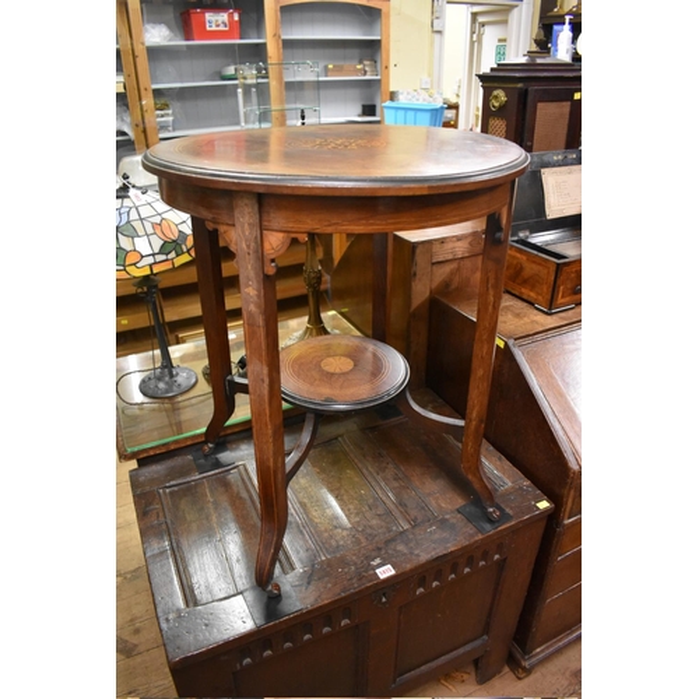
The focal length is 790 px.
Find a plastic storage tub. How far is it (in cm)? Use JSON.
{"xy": [413, 113], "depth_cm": 420.6}
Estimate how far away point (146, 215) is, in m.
2.59
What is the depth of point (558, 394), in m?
2.73
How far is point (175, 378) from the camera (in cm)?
317.5
